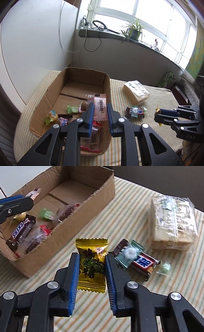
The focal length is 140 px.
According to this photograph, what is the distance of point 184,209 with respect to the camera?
0.227 metres

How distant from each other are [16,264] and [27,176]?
335 millimetres

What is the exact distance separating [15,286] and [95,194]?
0.722ft

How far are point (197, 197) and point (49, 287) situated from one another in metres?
0.762

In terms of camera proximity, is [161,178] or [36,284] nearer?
[36,284]

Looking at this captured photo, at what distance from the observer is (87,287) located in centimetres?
12.1

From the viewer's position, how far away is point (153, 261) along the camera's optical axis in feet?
0.699

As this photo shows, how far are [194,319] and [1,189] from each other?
482 millimetres

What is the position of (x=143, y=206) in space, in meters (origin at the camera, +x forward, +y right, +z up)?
(0.292, 0.090, 0.088)

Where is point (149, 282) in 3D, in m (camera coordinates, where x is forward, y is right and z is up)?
(0.216, 0.075, -0.056)

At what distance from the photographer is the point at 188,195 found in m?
0.606

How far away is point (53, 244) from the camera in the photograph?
221 millimetres

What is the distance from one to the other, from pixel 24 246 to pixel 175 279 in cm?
26.0

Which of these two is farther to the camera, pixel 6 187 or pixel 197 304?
pixel 6 187

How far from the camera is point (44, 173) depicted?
30.3cm

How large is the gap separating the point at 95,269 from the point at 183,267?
0.178 m

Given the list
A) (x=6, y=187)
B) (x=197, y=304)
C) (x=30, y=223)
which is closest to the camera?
(x=197, y=304)

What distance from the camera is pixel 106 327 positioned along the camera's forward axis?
189 millimetres

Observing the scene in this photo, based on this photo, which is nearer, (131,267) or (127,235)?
(131,267)

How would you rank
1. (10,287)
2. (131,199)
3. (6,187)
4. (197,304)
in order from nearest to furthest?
(197,304)
(10,287)
(131,199)
(6,187)

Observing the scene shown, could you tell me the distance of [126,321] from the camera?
0.191 m

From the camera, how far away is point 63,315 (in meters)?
0.071

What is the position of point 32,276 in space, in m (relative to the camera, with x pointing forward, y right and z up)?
(0.232, -0.120, -0.052)
